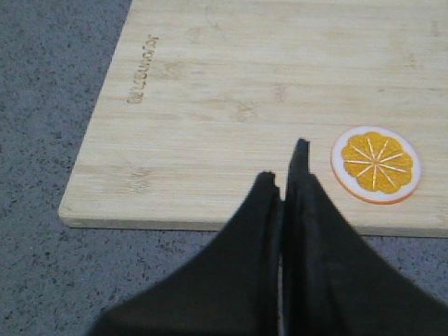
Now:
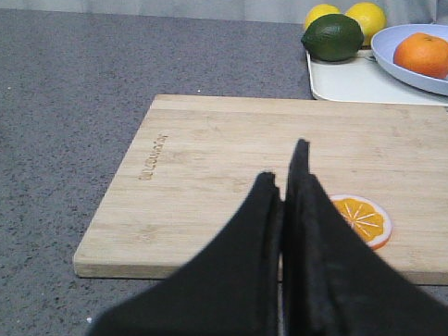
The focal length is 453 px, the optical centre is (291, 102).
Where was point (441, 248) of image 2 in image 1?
out of view
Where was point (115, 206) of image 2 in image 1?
[101, 141]
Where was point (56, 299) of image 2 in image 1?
[47, 254]
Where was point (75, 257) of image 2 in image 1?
[61, 210]
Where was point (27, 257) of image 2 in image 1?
[11, 201]
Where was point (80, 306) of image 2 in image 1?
[73, 263]
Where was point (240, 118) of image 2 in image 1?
[245, 8]
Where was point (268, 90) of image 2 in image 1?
out of view
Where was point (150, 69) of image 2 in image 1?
out of view
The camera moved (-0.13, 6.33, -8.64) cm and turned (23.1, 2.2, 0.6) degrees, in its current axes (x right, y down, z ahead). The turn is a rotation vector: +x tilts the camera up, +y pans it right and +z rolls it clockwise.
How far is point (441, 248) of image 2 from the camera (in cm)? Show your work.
Match in image 1: out of view, so can't triangulate
Depth by eye: about 33.1 cm
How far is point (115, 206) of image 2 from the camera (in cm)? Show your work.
Match in image 1: (101, 141)
Lens distortion: small
Without the rotation = (101, 141) rotated by (-23.1, -2.2, -0.6) degrees = (55, 348)
Shift in y = 348 - 206 = 142 px
Pixels from centre = 348 - 102 = 246 px
Depth = (focal length * move down - pixels from centre * move ahead) / shift = (453 * 6.33 - 246 * (-8.64)) / 142 = (2867.49 - (-2125.44)) / 142 = 4992.93 / 142 = 35.2 cm
